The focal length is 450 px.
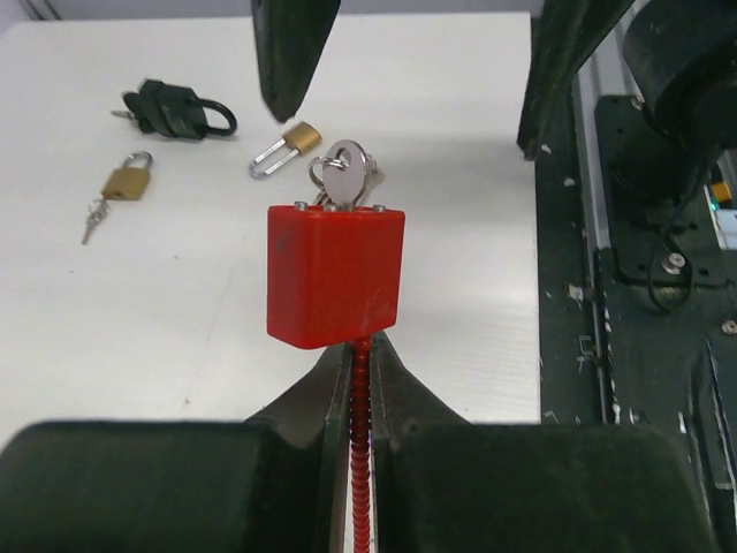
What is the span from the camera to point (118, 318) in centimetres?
35.4

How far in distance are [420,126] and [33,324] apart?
37.7 cm

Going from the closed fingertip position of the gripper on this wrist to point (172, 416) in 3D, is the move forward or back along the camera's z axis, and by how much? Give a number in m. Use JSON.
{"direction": "forward", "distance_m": 0.158}

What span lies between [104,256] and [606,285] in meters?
0.409

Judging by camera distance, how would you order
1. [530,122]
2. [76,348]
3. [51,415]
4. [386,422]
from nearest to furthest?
[386,422] → [530,122] → [51,415] → [76,348]

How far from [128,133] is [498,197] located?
38.8cm

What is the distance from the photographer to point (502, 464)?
32 mm

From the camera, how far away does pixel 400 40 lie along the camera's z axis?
505mm

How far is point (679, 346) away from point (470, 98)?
0.290 m

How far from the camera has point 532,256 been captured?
34.2 cm

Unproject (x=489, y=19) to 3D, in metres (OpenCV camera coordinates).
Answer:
(0.136, -0.302, 0.508)

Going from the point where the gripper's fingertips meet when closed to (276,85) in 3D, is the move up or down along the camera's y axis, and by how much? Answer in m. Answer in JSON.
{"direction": "up", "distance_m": 0.072}

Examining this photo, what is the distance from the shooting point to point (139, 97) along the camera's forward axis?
0.420 meters

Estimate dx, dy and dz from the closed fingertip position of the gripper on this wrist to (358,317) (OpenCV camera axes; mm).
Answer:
(1, -10, -44)

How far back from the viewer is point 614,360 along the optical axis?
0.962ft

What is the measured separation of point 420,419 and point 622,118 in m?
0.419

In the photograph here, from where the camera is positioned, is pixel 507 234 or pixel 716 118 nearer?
pixel 716 118

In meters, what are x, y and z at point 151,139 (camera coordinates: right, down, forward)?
(-0.229, -0.149, 0.463)

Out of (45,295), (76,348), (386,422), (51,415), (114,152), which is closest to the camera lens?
(386,422)

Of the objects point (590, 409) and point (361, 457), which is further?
point (590, 409)

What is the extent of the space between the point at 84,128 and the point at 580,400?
0.552 metres

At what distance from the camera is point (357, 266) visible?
0.332 ft

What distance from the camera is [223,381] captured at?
1.038ft

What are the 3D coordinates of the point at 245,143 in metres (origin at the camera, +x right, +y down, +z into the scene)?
(-0.124, -0.138, 0.443)

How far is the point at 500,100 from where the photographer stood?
0.435m

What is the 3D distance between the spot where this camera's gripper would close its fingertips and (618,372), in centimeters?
21.9
